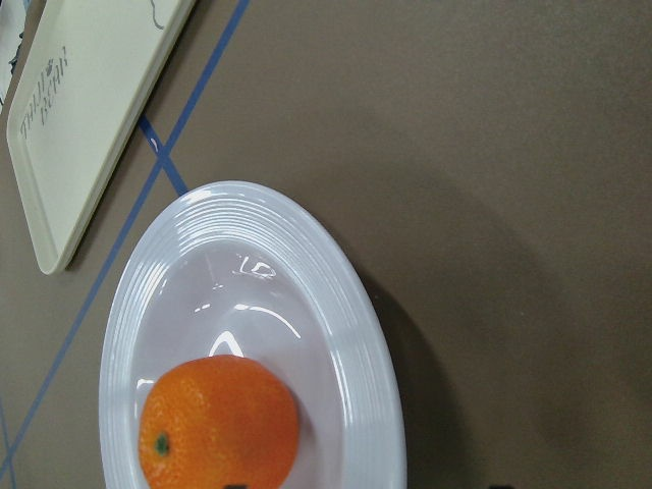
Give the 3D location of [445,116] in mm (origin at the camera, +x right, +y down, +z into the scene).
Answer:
(48, -52, 193)

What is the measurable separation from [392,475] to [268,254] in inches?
4.00

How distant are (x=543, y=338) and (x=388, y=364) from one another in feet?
0.177

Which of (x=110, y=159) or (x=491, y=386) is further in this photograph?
(x=110, y=159)

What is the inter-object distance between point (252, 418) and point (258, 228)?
8.0 cm

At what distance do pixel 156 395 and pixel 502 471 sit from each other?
135 mm

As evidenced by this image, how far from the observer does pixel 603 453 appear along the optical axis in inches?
5.79

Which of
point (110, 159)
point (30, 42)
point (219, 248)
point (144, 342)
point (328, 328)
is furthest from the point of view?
point (30, 42)

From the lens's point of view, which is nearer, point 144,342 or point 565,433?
point 565,433

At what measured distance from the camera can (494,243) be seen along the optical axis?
0.575 ft

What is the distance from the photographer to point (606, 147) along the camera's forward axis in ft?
0.504

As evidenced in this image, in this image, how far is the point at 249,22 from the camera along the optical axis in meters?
0.285

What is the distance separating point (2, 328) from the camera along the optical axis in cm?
54.6

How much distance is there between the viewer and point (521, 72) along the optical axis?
0.571 ft

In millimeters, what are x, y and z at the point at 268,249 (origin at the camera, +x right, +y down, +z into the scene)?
(-26, 3, 209)

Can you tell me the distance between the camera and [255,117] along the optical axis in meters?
0.274

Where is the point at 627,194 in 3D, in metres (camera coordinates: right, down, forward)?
(0.095, -0.016, 0.149)

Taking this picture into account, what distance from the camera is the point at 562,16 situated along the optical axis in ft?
0.545

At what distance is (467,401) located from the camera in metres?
0.177

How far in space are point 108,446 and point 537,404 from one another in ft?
0.793

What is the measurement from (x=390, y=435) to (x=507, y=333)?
55mm

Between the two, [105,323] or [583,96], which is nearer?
[583,96]

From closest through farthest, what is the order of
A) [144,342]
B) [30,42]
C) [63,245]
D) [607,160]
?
1. [607,160]
2. [144,342]
3. [63,245]
4. [30,42]
